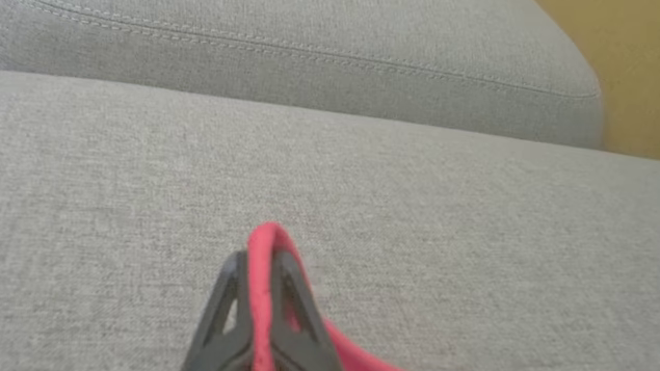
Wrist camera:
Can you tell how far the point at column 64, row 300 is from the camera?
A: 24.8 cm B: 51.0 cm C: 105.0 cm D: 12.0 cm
D: 12.0 cm
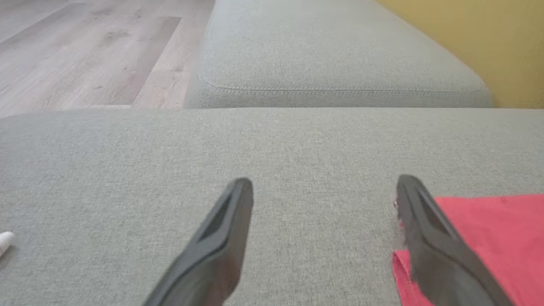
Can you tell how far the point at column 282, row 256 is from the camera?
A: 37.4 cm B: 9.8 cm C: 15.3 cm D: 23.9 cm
D: 23.9 cm
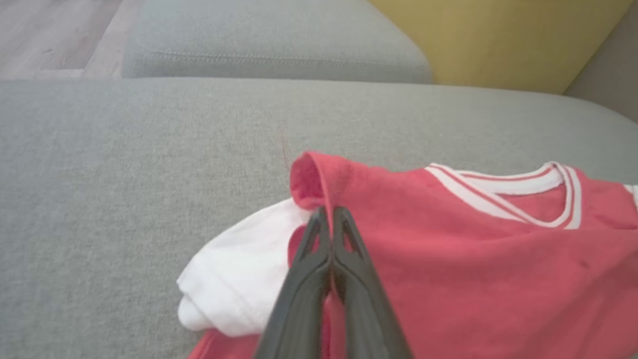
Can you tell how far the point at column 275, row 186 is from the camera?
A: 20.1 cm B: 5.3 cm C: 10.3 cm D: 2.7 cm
A: 20.1 cm
